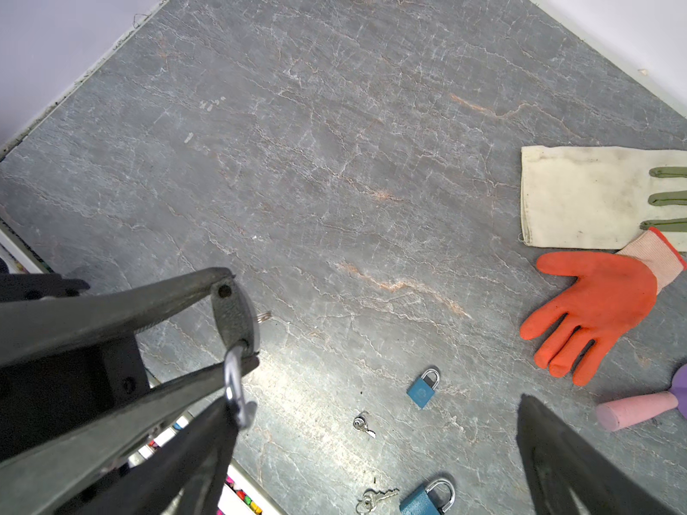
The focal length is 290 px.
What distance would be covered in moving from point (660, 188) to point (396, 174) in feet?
1.139

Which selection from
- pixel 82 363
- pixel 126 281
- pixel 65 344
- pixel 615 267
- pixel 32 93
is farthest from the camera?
pixel 32 93

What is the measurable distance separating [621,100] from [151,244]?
671 mm

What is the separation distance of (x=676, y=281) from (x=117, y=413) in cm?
55.4

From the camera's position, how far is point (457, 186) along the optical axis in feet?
1.218

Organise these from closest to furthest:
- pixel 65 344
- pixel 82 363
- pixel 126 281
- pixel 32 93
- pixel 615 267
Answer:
pixel 65 344
pixel 82 363
pixel 615 267
pixel 126 281
pixel 32 93

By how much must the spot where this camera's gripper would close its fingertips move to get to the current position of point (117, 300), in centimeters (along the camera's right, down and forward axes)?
(-9.2, -3.3, 2.1)

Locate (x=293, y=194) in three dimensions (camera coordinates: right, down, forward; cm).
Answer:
(-6.4, -7.9, 39.2)

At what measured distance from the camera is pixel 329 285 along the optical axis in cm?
37.3

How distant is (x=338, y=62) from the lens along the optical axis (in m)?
0.409

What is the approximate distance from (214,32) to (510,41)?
0.431m

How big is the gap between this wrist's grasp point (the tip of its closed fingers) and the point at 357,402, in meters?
0.283

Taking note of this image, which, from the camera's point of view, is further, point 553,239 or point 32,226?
point 32,226

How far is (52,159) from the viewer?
1.412 ft

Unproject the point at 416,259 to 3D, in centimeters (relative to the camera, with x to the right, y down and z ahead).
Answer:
(9.6, 0.2, 36.5)

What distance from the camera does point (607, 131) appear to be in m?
0.360

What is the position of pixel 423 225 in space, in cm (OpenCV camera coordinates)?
(10.7, -4.1, 37.0)

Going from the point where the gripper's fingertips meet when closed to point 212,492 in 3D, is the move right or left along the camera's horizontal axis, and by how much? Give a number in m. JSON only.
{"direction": "left", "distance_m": 0.049}

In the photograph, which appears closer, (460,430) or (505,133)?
(460,430)

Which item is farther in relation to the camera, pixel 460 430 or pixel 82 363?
pixel 460 430

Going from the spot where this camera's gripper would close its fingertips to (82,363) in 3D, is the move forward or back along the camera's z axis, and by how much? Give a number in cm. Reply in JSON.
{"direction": "forward", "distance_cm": 4.9}

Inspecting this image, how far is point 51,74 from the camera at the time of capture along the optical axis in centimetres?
43.0

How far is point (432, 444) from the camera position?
33.9cm

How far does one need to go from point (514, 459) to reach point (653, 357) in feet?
0.699

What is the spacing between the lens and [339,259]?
0.376 meters

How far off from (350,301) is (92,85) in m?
0.459

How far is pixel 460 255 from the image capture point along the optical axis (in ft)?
1.183
